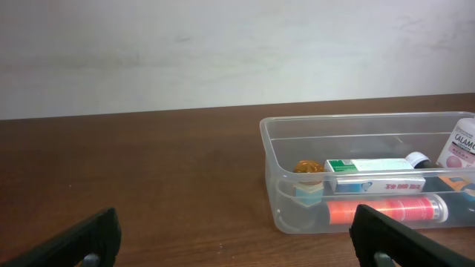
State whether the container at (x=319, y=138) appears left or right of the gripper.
Right for the container at (x=319, y=138).
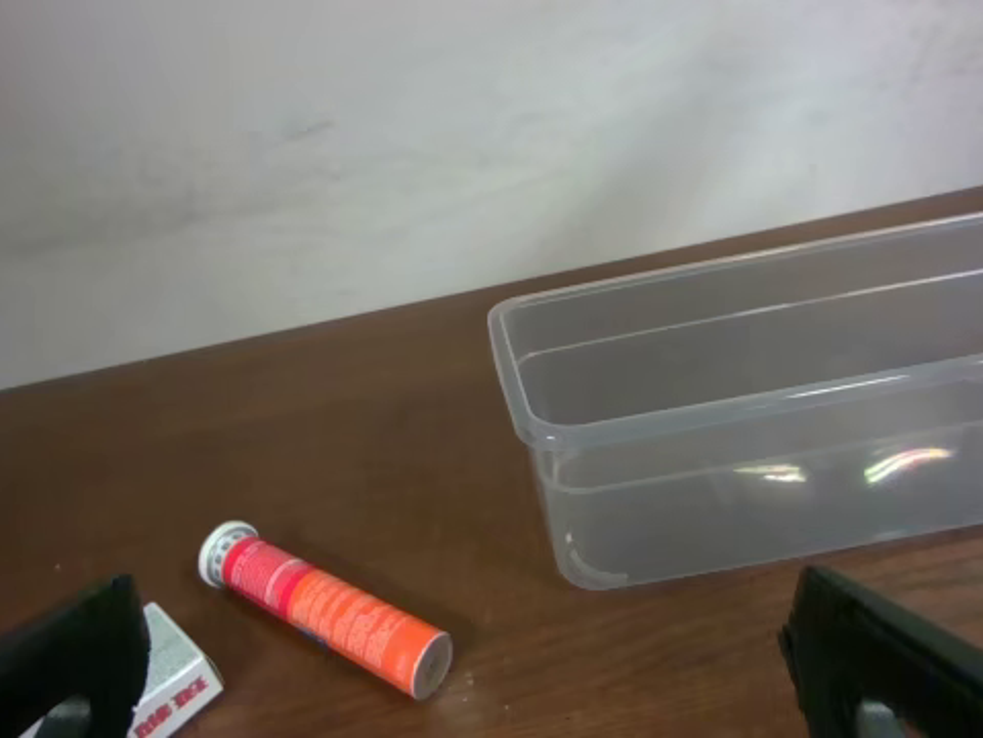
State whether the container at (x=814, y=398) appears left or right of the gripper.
Right for the container at (x=814, y=398).
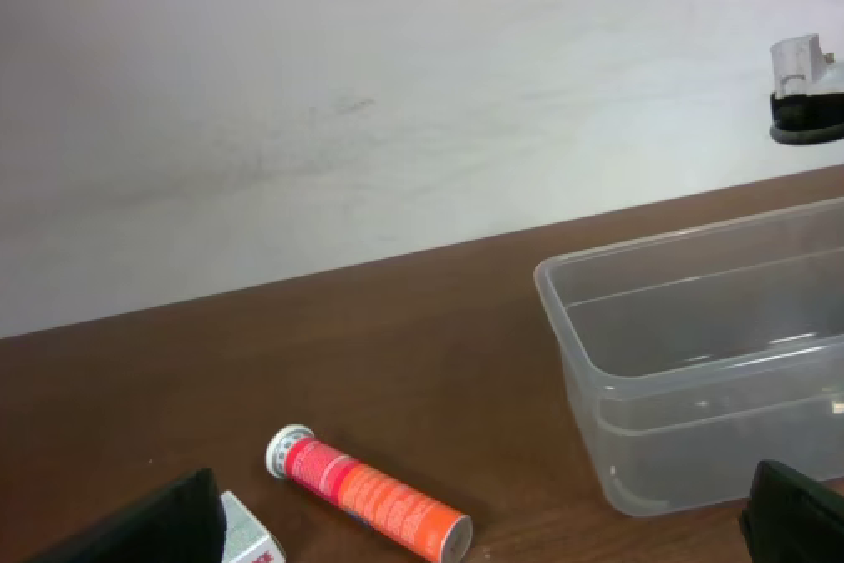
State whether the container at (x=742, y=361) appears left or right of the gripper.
Right for the container at (x=742, y=361).
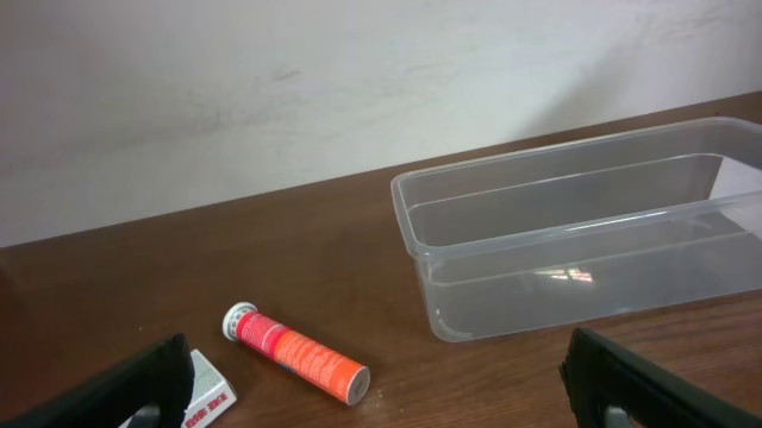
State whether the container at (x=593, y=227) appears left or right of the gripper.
Right for the container at (x=593, y=227).
